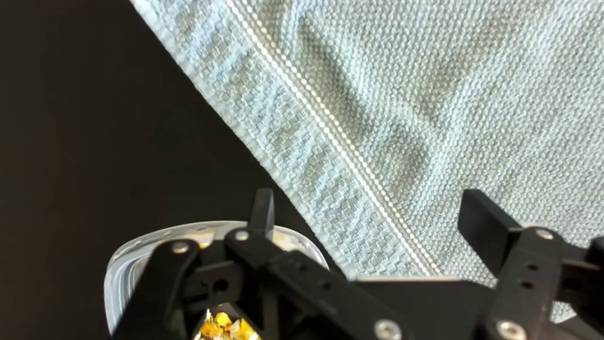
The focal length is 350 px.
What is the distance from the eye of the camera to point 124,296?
0.266m

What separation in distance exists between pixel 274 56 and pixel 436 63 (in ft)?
0.362

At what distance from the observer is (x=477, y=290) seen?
0.092m

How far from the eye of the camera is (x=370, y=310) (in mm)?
74

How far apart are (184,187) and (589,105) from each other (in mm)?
300

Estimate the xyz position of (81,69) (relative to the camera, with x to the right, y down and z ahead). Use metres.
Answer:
(-0.160, -0.073, 0.250)

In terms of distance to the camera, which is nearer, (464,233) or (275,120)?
(464,233)

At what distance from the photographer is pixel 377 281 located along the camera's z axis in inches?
3.85

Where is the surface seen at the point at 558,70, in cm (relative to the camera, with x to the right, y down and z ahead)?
(17.3, -6.8, 23.5)

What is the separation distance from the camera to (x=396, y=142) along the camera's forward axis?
0.255 meters

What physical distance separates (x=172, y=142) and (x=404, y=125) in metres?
0.173

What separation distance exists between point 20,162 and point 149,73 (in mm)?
131

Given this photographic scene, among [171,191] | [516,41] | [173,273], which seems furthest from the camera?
[171,191]

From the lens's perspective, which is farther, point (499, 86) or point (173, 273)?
point (499, 86)

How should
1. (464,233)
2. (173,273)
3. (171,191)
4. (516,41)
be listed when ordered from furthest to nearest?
(171,191) → (516,41) → (464,233) → (173,273)

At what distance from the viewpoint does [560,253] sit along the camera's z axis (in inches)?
4.18

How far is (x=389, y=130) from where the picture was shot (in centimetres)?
25.1

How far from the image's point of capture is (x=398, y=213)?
0.899ft

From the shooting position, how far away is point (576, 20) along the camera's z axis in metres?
0.225

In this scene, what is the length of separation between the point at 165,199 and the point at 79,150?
7.4 cm

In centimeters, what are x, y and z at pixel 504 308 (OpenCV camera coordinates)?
(4.3, 2.9, 7.4)

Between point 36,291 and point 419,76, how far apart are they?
36.6cm
